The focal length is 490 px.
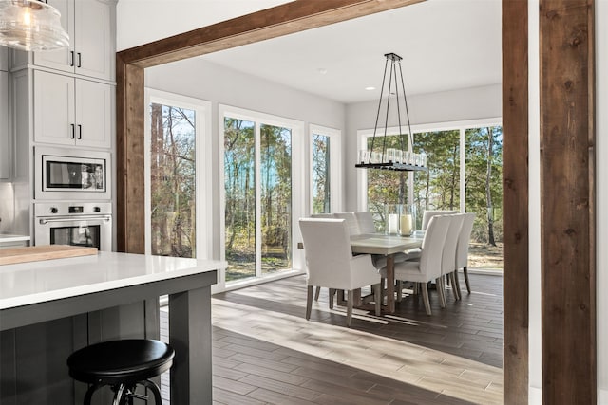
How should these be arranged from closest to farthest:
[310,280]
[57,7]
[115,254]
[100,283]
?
[100,283], [115,254], [57,7], [310,280]

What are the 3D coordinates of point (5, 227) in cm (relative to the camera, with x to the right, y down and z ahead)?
(-227, 19, 373)

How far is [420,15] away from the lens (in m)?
4.30

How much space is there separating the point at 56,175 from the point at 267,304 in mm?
2420

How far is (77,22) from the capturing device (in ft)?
12.7

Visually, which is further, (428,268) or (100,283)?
(428,268)

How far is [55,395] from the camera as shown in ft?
6.44

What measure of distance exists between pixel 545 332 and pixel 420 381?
110cm

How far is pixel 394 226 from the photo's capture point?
5.78m

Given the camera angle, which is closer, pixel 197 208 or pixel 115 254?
pixel 115 254

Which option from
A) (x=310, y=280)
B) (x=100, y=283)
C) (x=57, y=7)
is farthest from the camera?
(x=310, y=280)

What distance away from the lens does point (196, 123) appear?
5715 mm

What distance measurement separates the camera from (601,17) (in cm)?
213

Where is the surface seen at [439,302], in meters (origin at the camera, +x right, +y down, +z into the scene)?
(1.41, 1.04, 5.13)

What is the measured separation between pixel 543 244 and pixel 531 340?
539mm

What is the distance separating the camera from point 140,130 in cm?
430

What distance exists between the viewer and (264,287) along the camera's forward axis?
242 inches

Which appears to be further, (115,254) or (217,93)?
(217,93)

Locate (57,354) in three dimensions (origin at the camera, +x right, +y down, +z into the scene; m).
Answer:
(-0.98, 0.60, 1.95)

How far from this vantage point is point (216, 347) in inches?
145

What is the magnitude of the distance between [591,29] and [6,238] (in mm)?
3656

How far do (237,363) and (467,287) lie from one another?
3.23m

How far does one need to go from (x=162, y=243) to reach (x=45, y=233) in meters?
1.80
